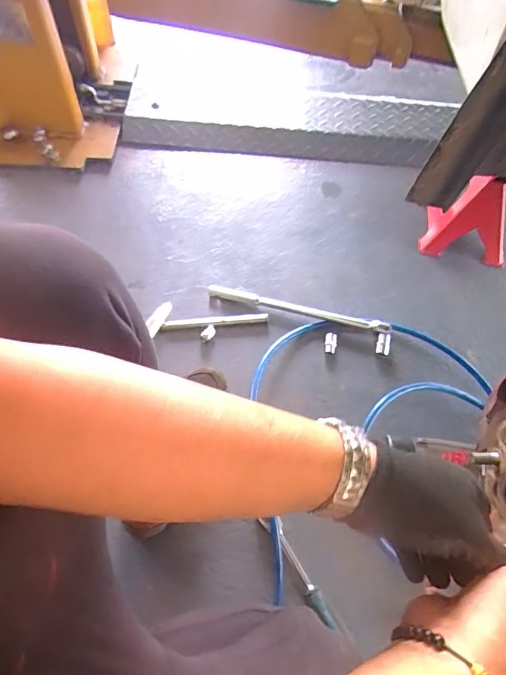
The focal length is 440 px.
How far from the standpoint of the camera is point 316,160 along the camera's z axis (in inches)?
42.32

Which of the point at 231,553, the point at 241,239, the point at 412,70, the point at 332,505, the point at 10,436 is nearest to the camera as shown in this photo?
the point at 10,436

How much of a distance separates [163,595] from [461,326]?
0.709 m

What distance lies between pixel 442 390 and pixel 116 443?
651 millimetres

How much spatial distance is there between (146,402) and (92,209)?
2.873 ft

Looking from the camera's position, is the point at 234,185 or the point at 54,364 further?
the point at 234,185

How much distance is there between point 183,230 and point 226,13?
40.6cm

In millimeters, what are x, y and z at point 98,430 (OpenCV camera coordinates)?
(-84, 51, 241)

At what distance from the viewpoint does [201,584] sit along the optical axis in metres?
0.643

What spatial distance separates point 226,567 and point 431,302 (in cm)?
62.0

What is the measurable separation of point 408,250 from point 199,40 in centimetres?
70.7

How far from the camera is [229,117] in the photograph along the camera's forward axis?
1366 mm

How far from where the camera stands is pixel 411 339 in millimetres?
846

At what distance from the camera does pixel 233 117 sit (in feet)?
4.467

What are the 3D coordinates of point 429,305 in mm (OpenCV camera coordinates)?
(355, -65, 888)

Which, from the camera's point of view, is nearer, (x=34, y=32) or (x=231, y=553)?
(x=231, y=553)

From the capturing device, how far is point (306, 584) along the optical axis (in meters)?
0.640

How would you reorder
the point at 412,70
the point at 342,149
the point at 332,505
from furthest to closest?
the point at 412,70
the point at 342,149
the point at 332,505

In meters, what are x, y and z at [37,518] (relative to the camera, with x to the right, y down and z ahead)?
(-0.161, 0.136, 0.331)

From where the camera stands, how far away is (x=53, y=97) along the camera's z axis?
1051 mm

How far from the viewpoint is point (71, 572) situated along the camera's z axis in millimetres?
340

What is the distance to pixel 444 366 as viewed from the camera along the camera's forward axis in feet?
2.760

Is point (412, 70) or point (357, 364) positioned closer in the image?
point (357, 364)
